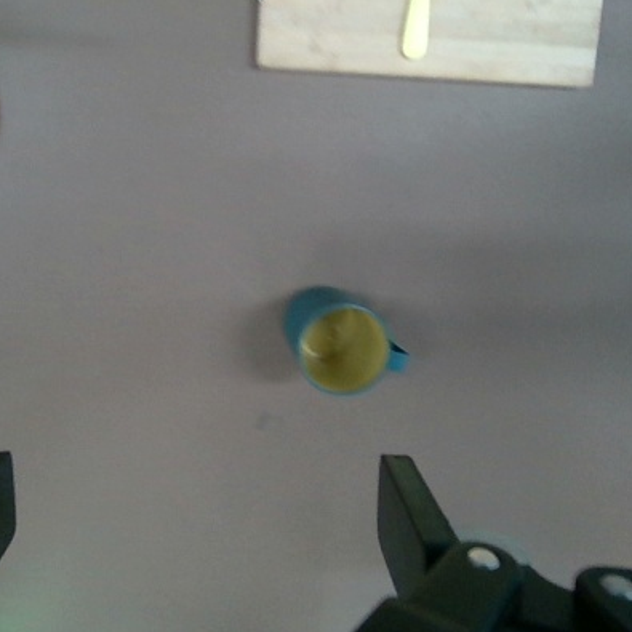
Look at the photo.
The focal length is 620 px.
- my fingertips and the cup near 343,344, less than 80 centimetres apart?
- Yes
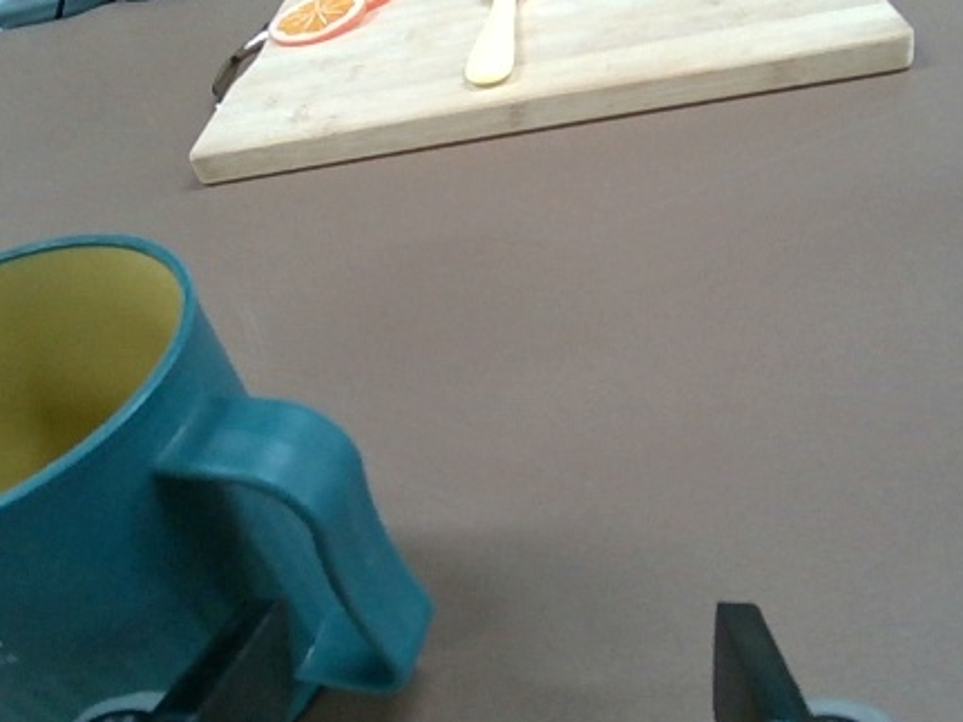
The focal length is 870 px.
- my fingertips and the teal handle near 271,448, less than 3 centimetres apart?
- No
